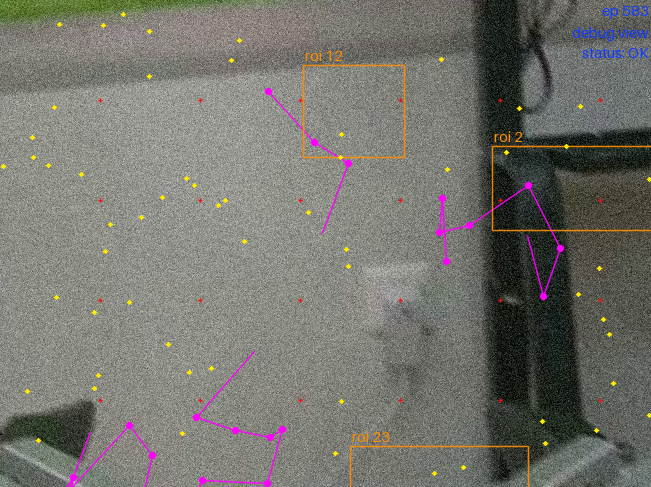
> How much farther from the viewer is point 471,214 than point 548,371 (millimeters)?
about 247 millimetres
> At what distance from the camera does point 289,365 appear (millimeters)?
about 1072 millimetres
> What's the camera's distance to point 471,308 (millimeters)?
about 1088 millimetres
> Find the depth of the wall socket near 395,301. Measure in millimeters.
about 1052 millimetres
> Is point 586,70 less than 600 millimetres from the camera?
no
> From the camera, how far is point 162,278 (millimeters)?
about 1032 millimetres
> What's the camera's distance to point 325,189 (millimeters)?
about 1037 millimetres
